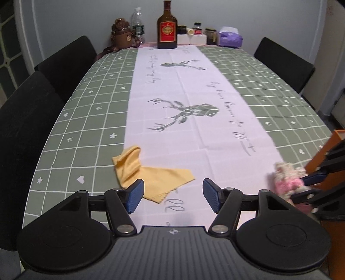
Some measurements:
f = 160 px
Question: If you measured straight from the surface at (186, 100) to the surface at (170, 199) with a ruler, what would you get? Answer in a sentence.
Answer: The estimated distance from the surface at (170, 199) to the surface at (186, 100) is 24.4 cm.

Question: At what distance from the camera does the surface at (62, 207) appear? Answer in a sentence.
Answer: The distance between the lens and the surface at (62, 207) is 6.9 cm.

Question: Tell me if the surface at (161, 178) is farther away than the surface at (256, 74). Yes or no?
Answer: no

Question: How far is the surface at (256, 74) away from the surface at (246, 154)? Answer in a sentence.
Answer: A straight line from the surface at (256, 74) to the surface at (246, 154) would be 43.1 cm long.

